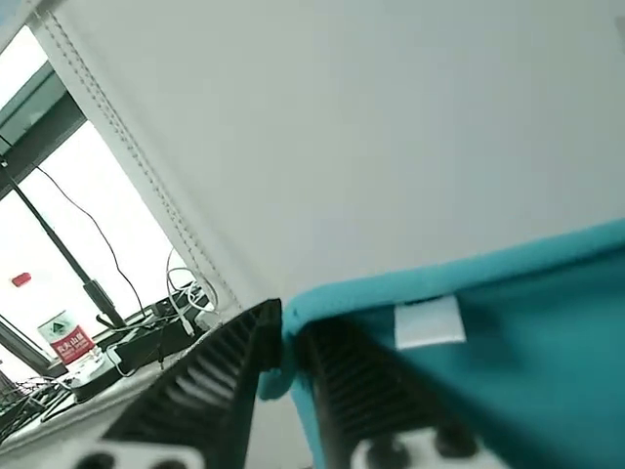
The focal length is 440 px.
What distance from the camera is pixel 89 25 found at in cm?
49.8

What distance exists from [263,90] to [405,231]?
0.734ft

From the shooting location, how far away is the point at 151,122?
515 millimetres

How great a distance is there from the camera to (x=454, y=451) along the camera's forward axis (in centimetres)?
7.2

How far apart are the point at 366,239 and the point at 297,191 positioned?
9.8cm

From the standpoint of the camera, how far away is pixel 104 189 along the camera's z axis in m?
1.288

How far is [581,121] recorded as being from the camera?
0.456m

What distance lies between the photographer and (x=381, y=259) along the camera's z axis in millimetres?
519

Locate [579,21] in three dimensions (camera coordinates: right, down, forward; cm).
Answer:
(27.3, -20.7, 43.9)

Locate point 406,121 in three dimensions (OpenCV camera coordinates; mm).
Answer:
(110, -116, 474)

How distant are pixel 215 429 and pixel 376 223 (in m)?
0.439

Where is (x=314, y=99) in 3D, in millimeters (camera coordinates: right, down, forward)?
(12, -142, 481)

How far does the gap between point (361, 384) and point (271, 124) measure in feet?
1.404

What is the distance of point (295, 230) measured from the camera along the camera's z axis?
0.522 meters

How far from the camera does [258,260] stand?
540 mm

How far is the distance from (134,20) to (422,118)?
332 mm

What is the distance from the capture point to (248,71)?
1.591 feet

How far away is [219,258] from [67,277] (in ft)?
3.534
